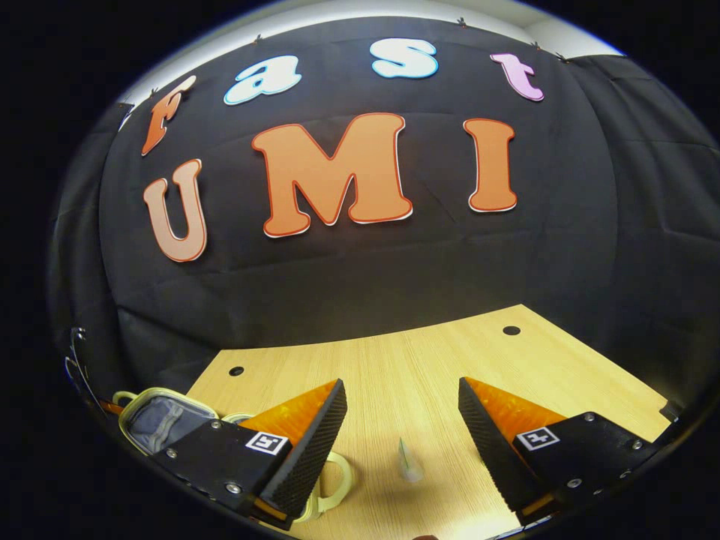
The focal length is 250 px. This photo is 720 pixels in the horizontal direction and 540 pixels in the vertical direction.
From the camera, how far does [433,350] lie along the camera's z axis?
601mm

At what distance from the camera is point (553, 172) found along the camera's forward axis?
512 millimetres

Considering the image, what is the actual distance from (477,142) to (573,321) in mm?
871

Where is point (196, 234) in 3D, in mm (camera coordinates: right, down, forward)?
(-445, -110, 534)

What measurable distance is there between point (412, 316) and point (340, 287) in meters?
0.240

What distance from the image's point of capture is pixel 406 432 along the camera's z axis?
1.148 ft

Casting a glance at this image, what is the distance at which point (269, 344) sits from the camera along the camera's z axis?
2.301 feet

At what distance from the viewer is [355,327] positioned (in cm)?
69.9

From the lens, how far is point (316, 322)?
0.685 m

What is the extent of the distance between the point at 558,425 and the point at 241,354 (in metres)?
0.863

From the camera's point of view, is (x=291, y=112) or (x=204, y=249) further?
(x=204, y=249)

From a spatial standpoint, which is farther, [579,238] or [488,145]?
[579,238]

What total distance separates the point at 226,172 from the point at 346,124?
12.40 inches

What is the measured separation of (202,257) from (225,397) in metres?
0.429

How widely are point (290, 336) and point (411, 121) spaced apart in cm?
74.7

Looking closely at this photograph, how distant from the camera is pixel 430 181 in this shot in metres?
0.529

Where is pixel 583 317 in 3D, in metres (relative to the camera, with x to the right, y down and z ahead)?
(0.926, 0.225, 0.663)

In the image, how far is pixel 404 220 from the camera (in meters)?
0.569

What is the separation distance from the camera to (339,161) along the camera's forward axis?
1.628 ft

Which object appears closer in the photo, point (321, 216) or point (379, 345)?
point (321, 216)

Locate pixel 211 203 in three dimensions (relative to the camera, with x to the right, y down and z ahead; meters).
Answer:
(-0.388, -0.191, 0.510)
